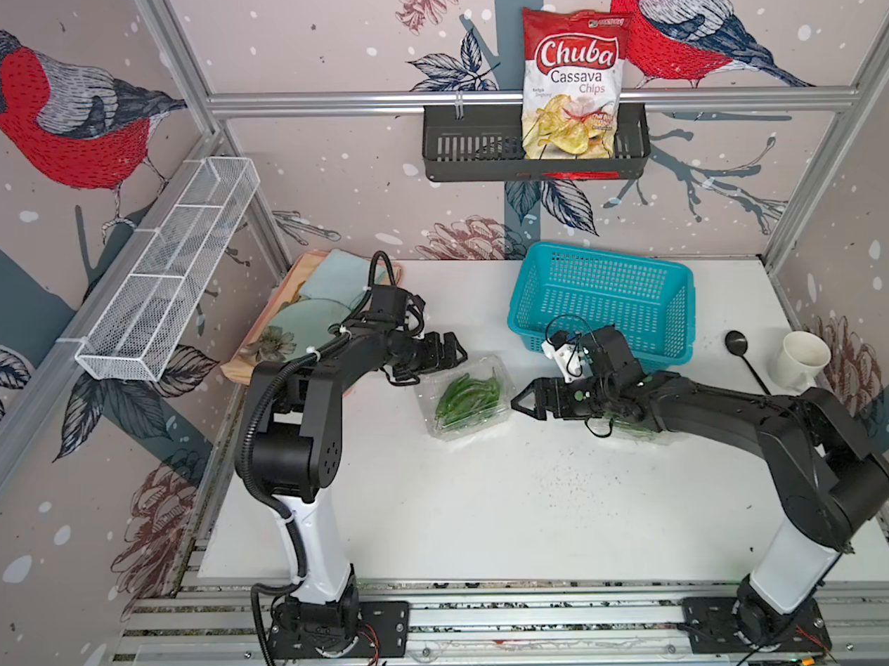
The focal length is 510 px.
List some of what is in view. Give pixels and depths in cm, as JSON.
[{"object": "black metal spoon", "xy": [734, 341], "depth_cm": 105.4}]
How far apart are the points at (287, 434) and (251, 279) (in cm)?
72.6
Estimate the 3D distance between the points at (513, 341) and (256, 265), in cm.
61.6
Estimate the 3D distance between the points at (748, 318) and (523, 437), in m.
0.573
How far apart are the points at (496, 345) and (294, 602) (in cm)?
57.7
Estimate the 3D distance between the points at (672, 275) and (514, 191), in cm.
38.8
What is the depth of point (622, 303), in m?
1.140
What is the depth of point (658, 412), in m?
0.661
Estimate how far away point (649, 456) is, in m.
0.924
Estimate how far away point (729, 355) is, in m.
1.056
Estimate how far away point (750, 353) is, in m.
1.069
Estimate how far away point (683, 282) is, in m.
1.067
